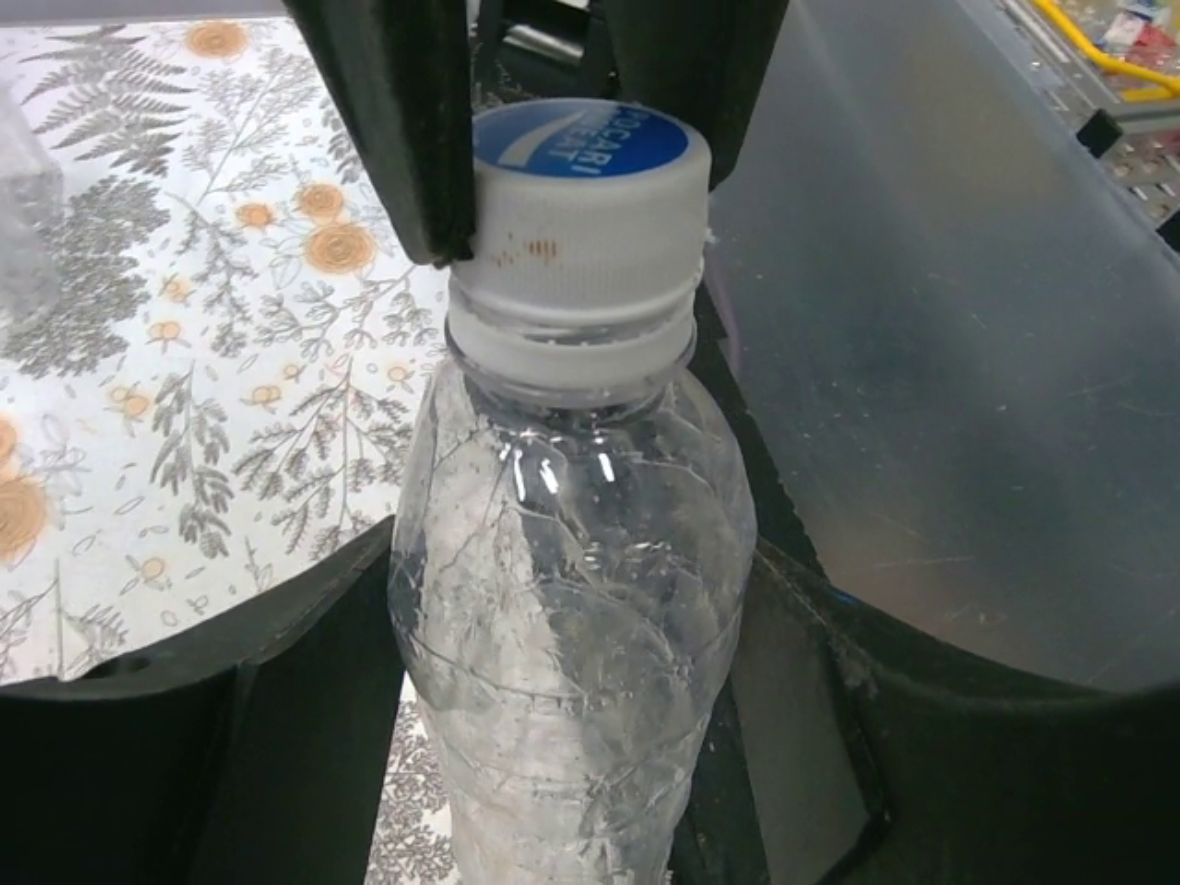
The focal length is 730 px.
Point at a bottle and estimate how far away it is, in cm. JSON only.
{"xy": [576, 533], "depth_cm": 9.5}
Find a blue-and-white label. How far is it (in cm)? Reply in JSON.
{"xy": [566, 137], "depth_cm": 7.9}
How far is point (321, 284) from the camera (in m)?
0.41
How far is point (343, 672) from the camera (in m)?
0.10
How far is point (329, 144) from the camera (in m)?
0.47
